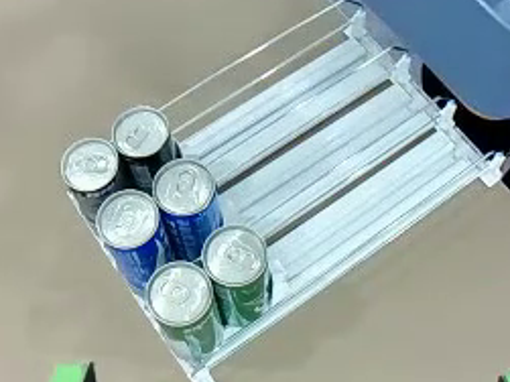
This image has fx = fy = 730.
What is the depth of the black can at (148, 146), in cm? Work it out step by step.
True size ~ 4.6 cm
Endpoints: (123, 158), (171, 137)
Size in the image = sqrt((171 - 123)**2 + (158 - 137)**2) = 52 px
Distance from the camera = focal length * true size / size in the image = 730 * 4.6 / 52 = 64.6 cm
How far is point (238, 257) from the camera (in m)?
0.567
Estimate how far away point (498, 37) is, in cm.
42.8
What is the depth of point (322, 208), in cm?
73.4
